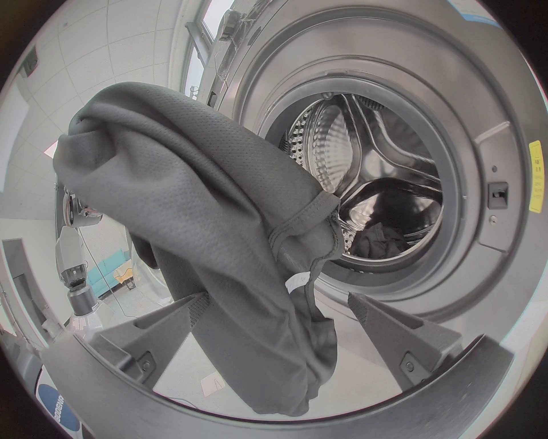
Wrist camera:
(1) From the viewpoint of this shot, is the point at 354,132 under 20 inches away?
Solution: Yep.
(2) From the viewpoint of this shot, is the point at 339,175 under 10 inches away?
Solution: Nope.
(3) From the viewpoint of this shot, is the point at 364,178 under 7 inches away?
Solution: Nope.
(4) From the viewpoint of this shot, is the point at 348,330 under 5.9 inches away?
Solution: Nope.
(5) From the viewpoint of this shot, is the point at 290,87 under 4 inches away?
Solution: Nope.
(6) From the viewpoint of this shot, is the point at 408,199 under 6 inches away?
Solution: Nope.
